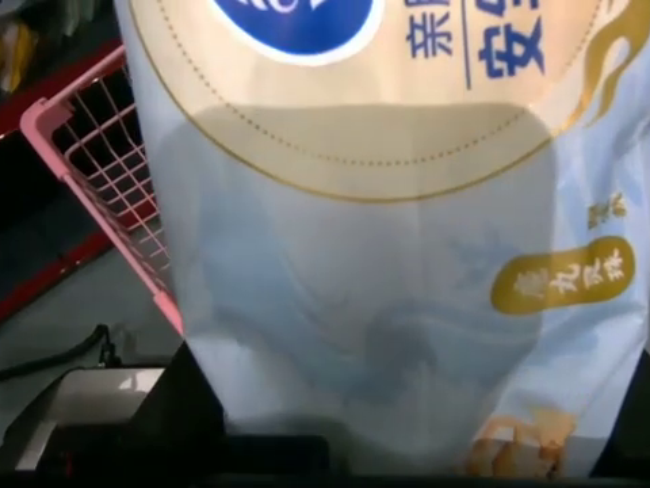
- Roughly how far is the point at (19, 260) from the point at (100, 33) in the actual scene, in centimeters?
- 59.5 centimeters.
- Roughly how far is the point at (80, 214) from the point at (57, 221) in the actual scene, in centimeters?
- 5.4 centimeters.
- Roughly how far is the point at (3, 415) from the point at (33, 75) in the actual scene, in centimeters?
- 81.7 centimeters.
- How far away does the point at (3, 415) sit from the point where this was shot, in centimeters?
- 109.3 centimeters.
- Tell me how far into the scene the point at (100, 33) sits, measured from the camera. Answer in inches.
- 29.0 inches.
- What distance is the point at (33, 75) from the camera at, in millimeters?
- 712 millimeters.
